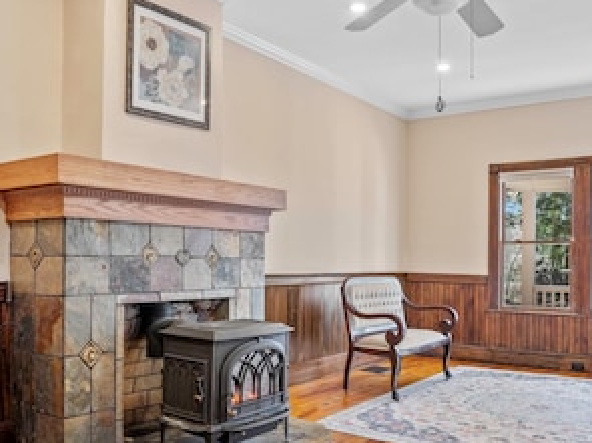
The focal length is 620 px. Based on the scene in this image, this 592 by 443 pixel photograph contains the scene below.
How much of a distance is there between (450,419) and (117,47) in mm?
3301

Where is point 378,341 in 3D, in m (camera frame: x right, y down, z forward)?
(0.72, 1.07, 5.39)

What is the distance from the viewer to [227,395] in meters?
3.21

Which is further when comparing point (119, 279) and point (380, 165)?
point (380, 165)

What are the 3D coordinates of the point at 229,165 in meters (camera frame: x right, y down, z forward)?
(-0.54, -0.45, 5.10)

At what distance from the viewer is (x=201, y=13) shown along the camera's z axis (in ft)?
13.8

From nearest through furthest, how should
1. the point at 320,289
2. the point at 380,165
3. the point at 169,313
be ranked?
the point at 169,313 → the point at 320,289 → the point at 380,165

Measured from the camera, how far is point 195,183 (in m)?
3.69

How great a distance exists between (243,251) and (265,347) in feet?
2.90

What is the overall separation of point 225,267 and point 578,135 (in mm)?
4516

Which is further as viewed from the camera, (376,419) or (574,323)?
(574,323)

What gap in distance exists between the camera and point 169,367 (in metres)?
3.41

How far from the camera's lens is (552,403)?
15.9 feet

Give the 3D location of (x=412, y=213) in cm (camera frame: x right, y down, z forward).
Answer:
(143, -8, 767)

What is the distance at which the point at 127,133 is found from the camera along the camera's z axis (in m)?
3.65

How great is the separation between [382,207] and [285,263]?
6.53 ft

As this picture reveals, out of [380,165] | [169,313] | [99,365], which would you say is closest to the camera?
[99,365]

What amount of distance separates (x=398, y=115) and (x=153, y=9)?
14.1 feet

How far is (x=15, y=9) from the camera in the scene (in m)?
3.57

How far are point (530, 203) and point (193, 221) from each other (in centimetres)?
464

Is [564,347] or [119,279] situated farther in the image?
[564,347]

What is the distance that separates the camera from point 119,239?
339cm

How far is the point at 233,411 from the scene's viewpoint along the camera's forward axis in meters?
3.25
